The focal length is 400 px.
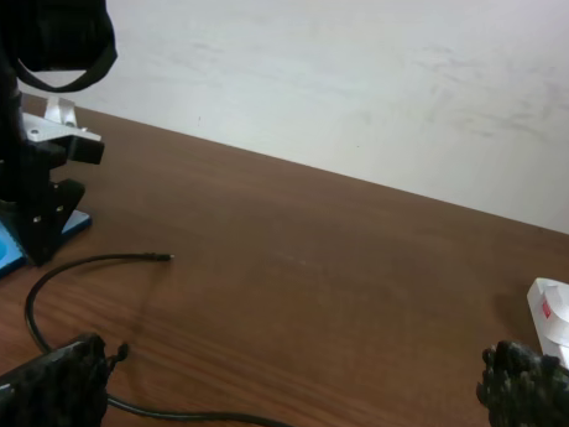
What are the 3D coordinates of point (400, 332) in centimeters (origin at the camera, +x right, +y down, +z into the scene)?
(10.3, 10.5, 35.2)

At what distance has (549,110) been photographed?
0.50 metres

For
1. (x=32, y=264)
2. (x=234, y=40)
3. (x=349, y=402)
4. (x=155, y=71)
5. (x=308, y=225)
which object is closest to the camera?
(x=349, y=402)

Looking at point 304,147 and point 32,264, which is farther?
point 304,147

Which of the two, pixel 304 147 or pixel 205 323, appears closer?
pixel 205 323

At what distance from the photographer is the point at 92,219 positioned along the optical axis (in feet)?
1.43

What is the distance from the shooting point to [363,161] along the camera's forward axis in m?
0.61

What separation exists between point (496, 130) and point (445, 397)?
0.38 m

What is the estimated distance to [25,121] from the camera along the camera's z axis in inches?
13.52

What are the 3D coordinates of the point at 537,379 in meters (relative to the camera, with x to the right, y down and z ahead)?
(0.049, 0.032, 0.075)

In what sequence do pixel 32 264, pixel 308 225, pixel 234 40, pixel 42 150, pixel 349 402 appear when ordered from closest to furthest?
pixel 349 402 < pixel 42 150 < pixel 32 264 < pixel 308 225 < pixel 234 40

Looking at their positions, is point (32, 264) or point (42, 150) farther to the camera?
point (32, 264)

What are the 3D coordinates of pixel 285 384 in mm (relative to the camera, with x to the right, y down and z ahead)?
(1, 123, 291)

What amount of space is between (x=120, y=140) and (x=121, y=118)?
0.352 feet

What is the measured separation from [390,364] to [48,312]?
0.891 ft

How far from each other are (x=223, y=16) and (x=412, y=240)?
1.363 feet

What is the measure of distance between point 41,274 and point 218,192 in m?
0.23

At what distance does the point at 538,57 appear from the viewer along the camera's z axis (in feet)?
1.56

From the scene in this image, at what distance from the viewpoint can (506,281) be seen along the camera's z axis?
0.44 m

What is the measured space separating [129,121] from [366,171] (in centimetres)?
41.5

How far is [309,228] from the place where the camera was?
1.580 ft

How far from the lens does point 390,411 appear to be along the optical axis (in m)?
0.28

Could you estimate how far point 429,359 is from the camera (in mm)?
328
